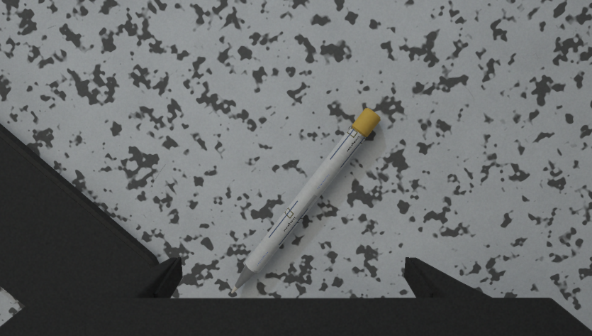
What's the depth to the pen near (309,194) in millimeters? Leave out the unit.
188

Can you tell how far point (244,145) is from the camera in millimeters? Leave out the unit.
195

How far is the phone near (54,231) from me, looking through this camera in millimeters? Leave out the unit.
199

